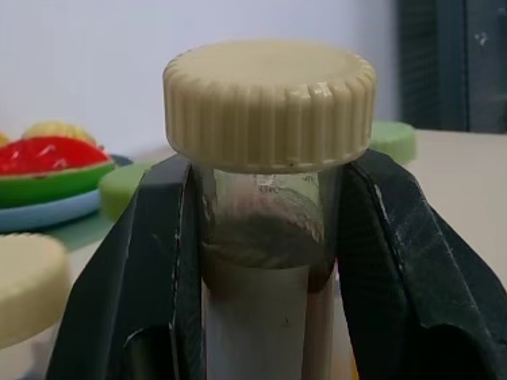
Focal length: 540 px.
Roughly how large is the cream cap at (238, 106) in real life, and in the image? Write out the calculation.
Actual span ≈ 3.0 cm
Opposite edges: (165, 106), (373, 106)
Apparent span = 373 - 165 = 208 px
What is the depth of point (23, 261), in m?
0.12
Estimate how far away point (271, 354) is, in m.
0.09
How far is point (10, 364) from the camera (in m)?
0.12
